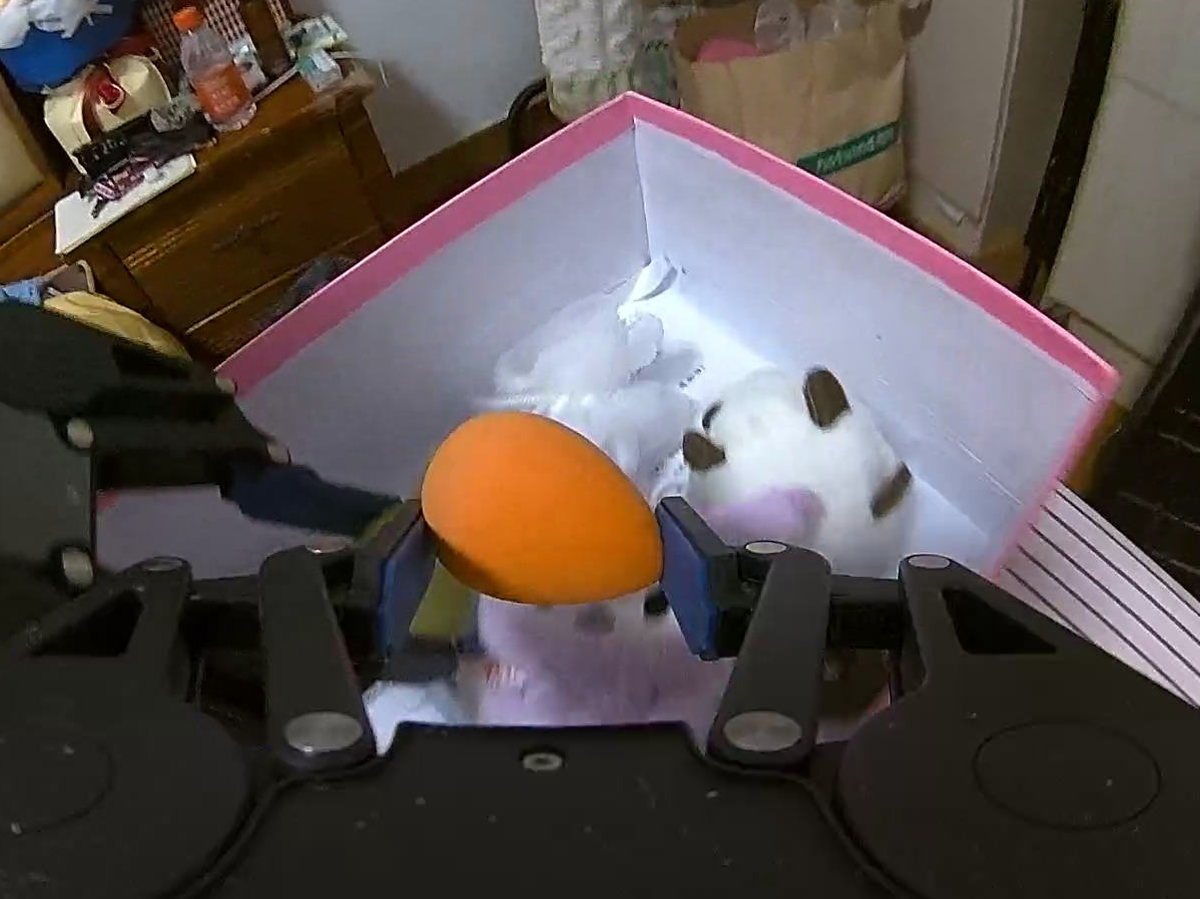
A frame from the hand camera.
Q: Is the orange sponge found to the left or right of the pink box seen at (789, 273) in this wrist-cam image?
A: left
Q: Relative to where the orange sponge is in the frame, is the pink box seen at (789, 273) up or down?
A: up
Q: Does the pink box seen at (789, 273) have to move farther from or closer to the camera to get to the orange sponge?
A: closer
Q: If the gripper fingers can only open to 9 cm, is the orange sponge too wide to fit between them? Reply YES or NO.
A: NO
